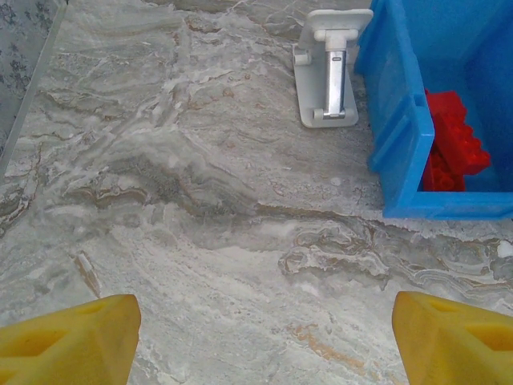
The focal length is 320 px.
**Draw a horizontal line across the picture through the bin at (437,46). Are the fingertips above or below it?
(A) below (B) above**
A

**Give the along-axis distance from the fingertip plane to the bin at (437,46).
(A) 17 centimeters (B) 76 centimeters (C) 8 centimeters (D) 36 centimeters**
D

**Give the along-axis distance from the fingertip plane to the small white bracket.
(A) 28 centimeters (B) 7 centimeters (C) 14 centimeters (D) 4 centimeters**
A

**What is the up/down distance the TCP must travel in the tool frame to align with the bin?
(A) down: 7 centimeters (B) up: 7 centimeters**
B

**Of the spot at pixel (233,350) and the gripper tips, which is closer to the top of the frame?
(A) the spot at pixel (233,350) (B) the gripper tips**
B

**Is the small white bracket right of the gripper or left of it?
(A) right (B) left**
A

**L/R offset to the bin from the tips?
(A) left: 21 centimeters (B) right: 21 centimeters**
B

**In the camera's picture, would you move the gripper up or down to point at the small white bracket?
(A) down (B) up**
B

